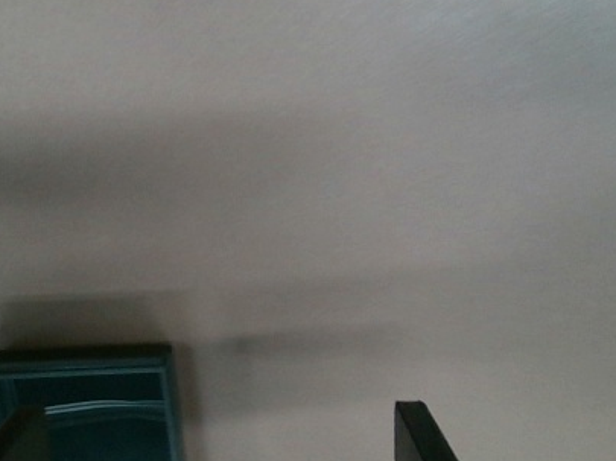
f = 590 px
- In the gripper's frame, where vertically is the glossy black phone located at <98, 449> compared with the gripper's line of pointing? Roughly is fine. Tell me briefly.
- Around 38 mm down, I think.
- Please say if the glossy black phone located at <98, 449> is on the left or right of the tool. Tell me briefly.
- Left, I think.
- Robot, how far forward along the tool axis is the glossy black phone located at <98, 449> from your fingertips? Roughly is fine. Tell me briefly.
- The glossy black phone located at <98, 449>: 48 mm.
